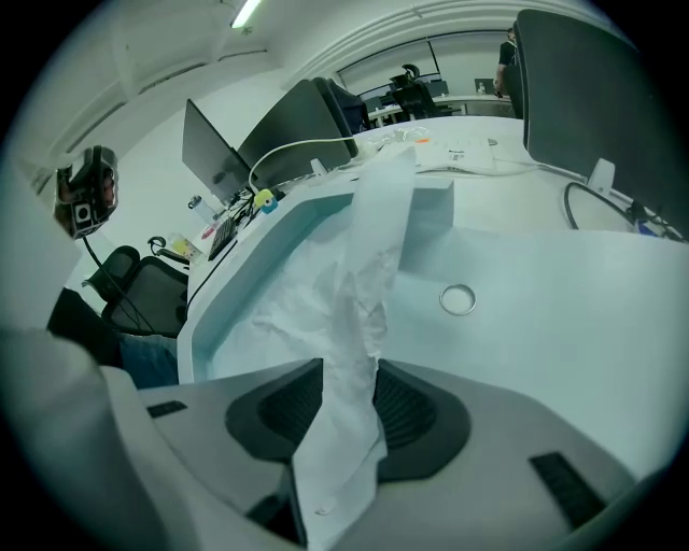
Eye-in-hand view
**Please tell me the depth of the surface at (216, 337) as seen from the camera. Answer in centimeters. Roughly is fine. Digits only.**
20

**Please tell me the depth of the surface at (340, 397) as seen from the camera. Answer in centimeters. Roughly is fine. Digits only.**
11

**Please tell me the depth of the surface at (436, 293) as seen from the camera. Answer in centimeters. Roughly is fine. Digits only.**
12

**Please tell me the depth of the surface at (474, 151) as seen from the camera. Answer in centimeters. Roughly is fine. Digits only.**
21

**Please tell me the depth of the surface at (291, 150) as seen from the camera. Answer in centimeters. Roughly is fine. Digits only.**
43

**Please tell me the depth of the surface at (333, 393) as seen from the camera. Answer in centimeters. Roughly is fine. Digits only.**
11

